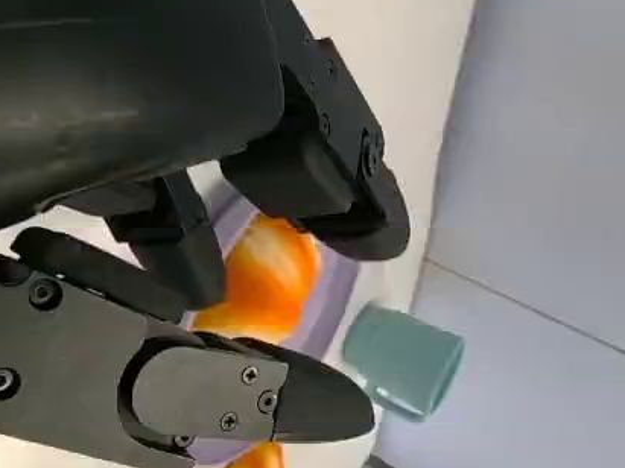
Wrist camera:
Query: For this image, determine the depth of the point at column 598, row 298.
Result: Approx. 58.5 cm.
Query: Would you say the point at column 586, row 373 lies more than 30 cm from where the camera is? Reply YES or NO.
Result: YES.
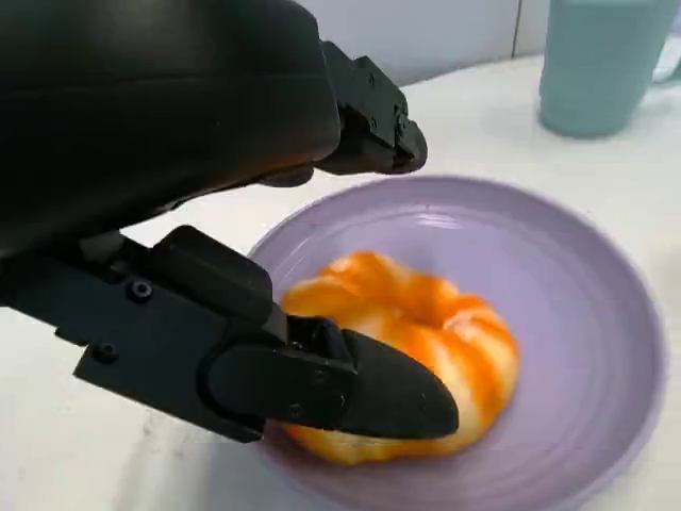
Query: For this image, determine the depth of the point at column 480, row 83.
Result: Approx. 42.5 cm.
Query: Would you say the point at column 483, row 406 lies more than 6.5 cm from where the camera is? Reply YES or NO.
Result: YES.
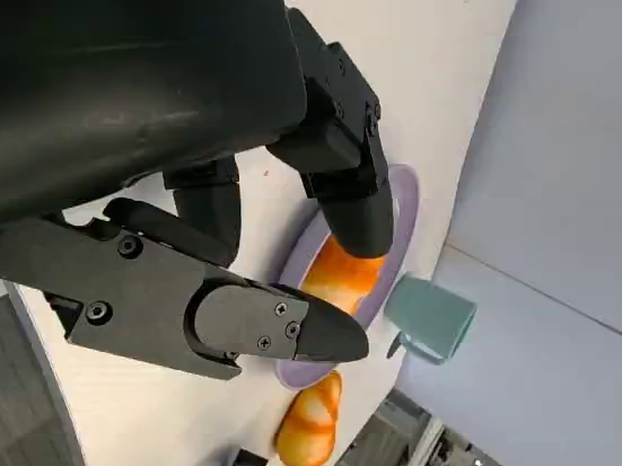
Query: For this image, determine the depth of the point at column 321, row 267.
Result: Approx. 30.1 cm.
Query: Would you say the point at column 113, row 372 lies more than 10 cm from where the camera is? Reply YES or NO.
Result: YES.
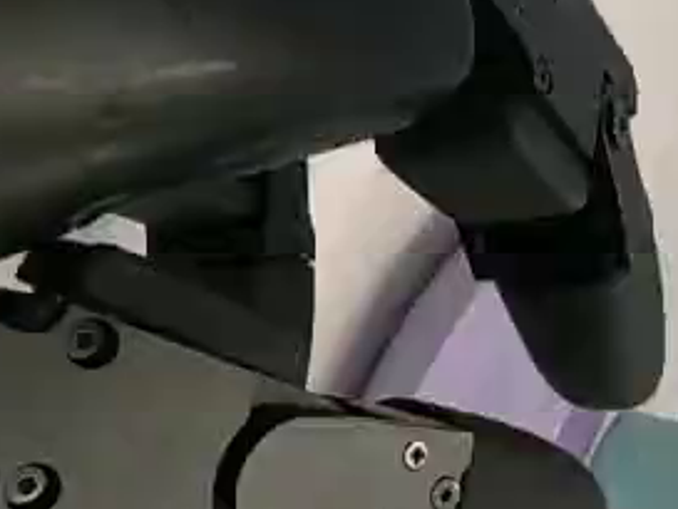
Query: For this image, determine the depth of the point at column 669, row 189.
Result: Approx. 49.6 cm.
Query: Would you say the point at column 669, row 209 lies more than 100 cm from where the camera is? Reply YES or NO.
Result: NO.
